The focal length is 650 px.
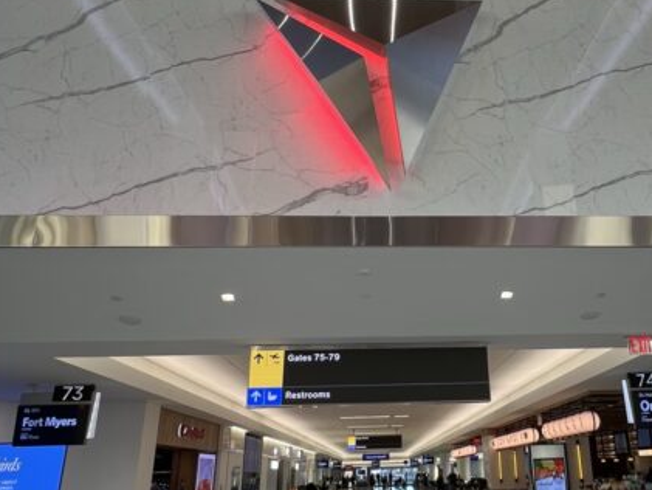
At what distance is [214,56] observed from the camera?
7431mm

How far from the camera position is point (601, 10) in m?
7.32

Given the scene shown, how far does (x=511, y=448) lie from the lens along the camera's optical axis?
22.5 m

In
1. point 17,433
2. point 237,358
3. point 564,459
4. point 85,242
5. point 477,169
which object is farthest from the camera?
point 564,459

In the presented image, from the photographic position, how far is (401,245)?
5530 mm

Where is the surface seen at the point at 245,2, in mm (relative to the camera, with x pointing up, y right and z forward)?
(2835, -857, 7620)

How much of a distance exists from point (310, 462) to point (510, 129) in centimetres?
3715

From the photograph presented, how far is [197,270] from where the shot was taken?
6212mm

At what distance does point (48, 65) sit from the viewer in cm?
755

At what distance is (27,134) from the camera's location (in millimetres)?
7276

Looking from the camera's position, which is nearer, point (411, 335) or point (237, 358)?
point (411, 335)

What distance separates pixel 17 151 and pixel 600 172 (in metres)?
6.13

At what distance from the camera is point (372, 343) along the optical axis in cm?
794

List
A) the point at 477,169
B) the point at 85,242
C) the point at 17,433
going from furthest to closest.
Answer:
the point at 17,433, the point at 477,169, the point at 85,242

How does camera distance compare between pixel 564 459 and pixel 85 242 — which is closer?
pixel 85 242

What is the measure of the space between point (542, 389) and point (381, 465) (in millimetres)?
45390

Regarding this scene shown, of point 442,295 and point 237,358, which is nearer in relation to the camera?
point 442,295

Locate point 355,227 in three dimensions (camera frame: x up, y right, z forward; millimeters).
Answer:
(167, 305, 5574)

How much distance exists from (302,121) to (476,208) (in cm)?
208

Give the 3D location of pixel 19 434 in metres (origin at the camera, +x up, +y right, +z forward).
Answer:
(-2.62, -4.16, 10.17)

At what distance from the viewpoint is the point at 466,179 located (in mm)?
6757

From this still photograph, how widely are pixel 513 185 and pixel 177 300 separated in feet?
12.0

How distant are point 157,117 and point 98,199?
1.05 metres
